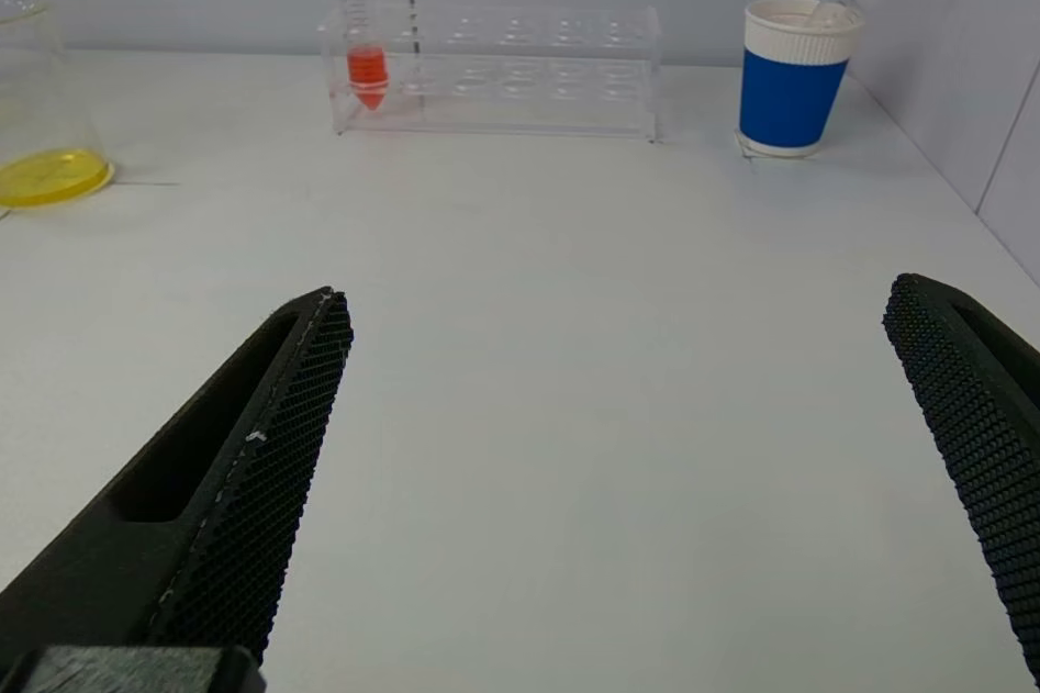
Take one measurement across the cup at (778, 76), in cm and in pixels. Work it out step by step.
Actual span ≈ 6.3 cm
Edges: (743, 74), (840, 80)
Span in pixels = √((840 - 743)² + (80 - 74)²) = 97 px
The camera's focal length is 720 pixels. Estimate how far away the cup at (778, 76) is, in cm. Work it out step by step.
Distance = focal length × actual span / span in pixels = 720 × 6.3 / 97 = 46.8 cm
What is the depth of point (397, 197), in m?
0.45
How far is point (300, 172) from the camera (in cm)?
47.5
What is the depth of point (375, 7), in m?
0.64
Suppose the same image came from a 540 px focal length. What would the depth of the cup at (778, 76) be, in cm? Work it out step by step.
Distance = focal length × actual span / span in pixels = 540 × 6.3 / 97 = 35.1 cm
